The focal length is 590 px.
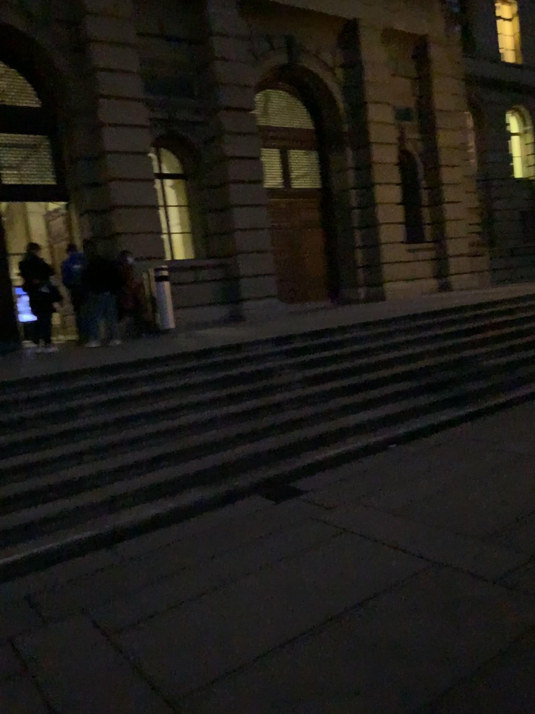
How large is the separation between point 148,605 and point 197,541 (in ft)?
2.78

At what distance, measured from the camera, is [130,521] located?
4.45 meters

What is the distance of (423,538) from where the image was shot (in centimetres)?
370

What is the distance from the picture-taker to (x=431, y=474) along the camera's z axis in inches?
190

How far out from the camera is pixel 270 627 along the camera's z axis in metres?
2.91

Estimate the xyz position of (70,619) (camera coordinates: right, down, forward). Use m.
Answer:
(-1.07, 1.46, 3.22)

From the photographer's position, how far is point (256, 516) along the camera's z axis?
14.6 ft

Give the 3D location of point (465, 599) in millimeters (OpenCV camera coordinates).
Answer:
(986, 1239, 2943)

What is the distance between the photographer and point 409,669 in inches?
97.1

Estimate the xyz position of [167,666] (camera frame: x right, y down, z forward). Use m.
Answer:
(-0.45, 1.44, 2.69)

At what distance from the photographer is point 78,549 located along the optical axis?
13.6 ft

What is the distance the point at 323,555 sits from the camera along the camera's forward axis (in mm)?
3656

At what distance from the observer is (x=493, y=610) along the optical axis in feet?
9.23

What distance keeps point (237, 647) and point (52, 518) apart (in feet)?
7.41
